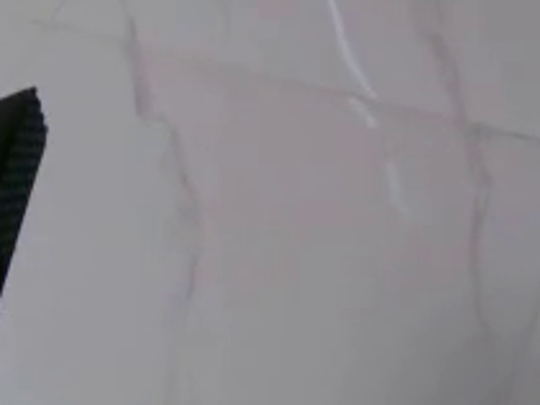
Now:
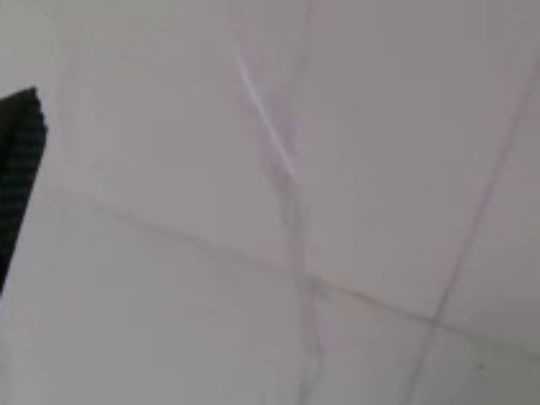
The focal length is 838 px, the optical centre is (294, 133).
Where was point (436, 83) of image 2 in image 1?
out of view
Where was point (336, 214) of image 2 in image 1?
[491, 71]
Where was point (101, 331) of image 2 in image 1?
[283, 179]
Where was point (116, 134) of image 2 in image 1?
[275, 16]
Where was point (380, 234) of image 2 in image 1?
[534, 86]
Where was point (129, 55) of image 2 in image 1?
out of view
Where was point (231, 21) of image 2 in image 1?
out of view
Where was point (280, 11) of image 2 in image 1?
out of view
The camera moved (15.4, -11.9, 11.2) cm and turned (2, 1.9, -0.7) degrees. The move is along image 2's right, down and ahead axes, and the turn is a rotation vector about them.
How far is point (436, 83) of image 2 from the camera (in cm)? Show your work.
In image 1: out of view, so can't triangulate
Depth: about 92.9 cm
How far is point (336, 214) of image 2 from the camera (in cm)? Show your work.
In image 1: (491, 71)
Lens distortion: small
With the camera's turn undone = (491, 71) rotated by (-2, -1.9, 0.7) degrees = (462, 103)
Shift in x = 462 - 336 = 126 px
Pixels from centre = 462 - 294 = 168 px
Depth = (focal length * move right - pixels from centre * move ahead) / shift = (838 * 15.4 - 168 * 11.2) / 126 = (12905.2 - 1881.6) / 126 = 11023.6 / 126 = 87.5 cm
